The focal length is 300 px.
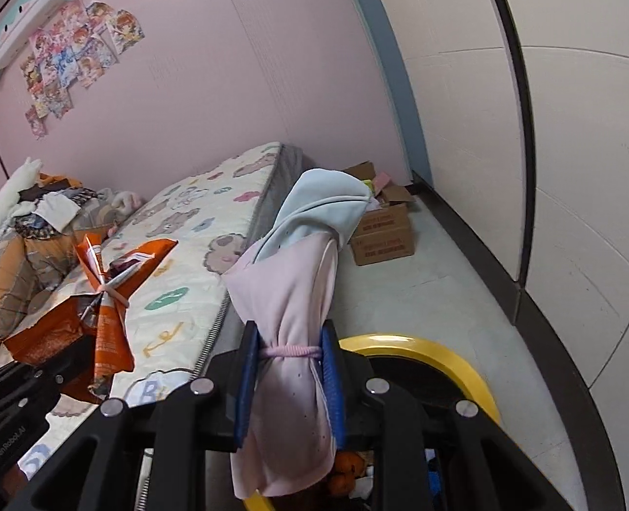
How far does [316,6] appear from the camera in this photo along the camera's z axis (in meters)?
1.175

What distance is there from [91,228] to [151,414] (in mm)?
1695

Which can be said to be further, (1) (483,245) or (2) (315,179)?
(1) (483,245)

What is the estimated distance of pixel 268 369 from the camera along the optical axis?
11.0cm

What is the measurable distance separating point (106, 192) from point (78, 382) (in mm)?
1880

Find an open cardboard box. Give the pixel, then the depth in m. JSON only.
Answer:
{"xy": [381, 229], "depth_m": 1.281}

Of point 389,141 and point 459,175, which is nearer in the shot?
point 459,175

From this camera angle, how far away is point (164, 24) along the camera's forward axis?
115.5 centimetres

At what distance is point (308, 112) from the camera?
5.011ft

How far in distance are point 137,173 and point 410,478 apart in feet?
6.806

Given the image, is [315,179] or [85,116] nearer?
[315,179]

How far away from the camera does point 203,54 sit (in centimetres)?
130.0

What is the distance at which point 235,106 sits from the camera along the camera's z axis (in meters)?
1.489

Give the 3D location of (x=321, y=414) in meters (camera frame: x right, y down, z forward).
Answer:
(0.004, 0.060, 0.101)

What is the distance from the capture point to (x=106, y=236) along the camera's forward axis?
1394 mm

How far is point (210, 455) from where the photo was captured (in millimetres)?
270

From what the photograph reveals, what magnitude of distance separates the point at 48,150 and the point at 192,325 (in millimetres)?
2233

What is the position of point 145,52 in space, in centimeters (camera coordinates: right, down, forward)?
(-95.9, -119.2, 123.7)
